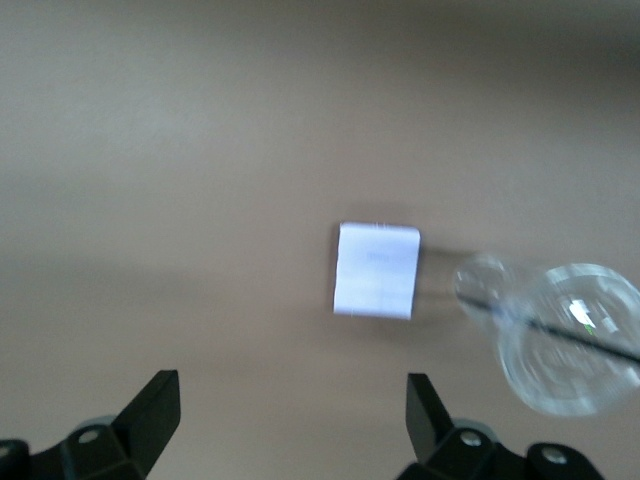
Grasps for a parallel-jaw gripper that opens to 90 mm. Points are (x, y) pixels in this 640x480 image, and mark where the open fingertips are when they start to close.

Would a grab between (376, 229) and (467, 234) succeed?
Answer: No

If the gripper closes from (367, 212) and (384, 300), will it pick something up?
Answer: No

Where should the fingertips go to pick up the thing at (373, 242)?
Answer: [[328, 265], [420, 272]]

